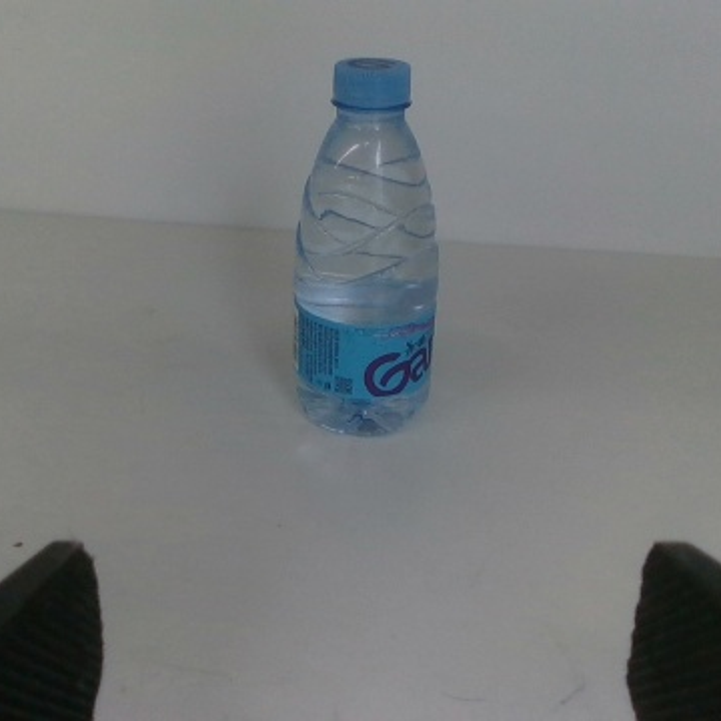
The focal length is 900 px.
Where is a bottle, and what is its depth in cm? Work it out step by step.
Position in the image: (367, 273)
Edge pixels: (366, 59), (366, 435)
Apparent span = 435 - 59 = 376 px
Actual span ~ 16.6 cm
Depth = focal length * actual span / apparent span = 900 * 16.6 / 376 = 39.7 cm
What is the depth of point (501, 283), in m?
0.579
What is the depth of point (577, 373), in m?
0.482
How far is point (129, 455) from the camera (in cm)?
41.1
